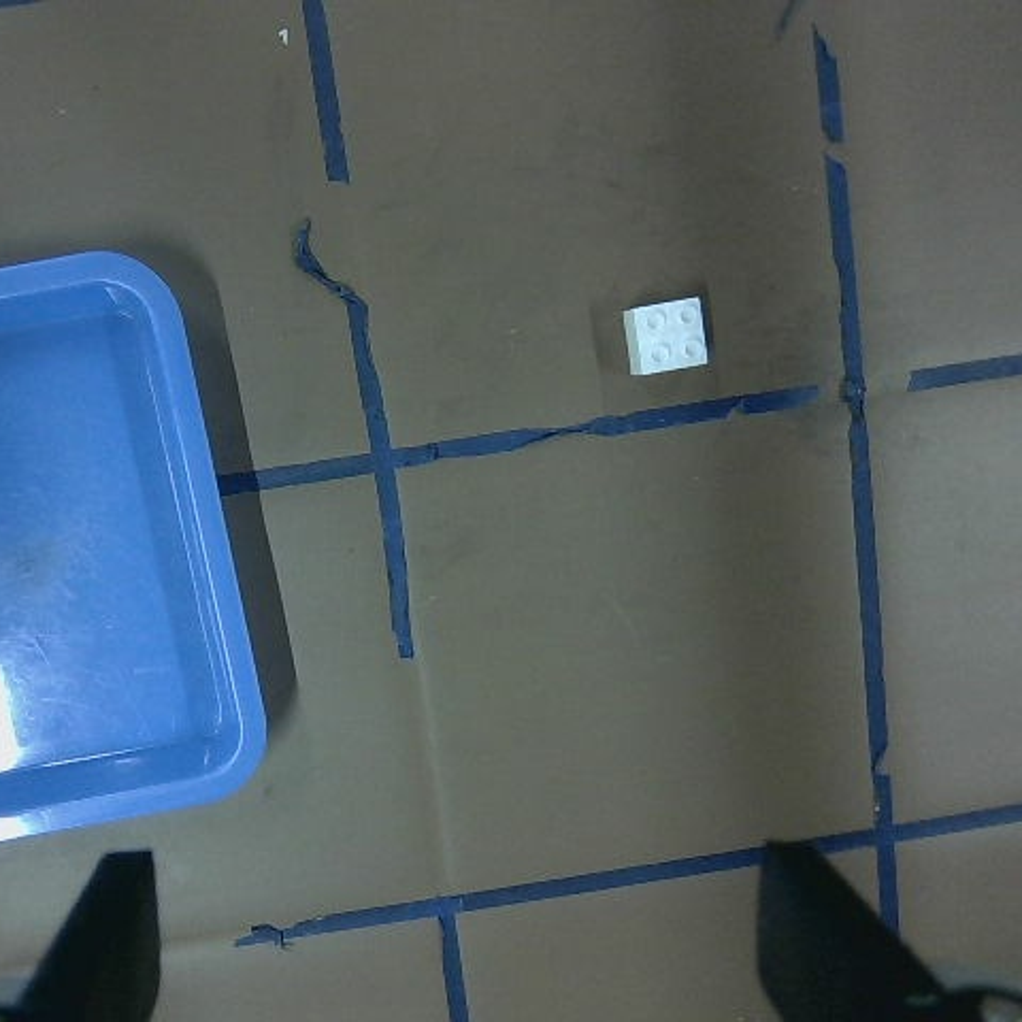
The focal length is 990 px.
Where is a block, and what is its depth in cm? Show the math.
Position in the image: (667, 333)
Edge pixels: (624, 342), (708, 330)
Size in the image = sqrt((708 - 624)**2 + (342 - 330)**2) = 85 px
Real size ~ 3.9 cm
Depth = focal length * real size / size in the image = 990 * 3.9 / 85 = 45.4 cm
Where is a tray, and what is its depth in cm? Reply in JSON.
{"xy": [243, 705], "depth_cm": 47.3}
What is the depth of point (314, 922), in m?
0.524
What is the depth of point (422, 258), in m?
0.474
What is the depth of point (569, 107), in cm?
46.6
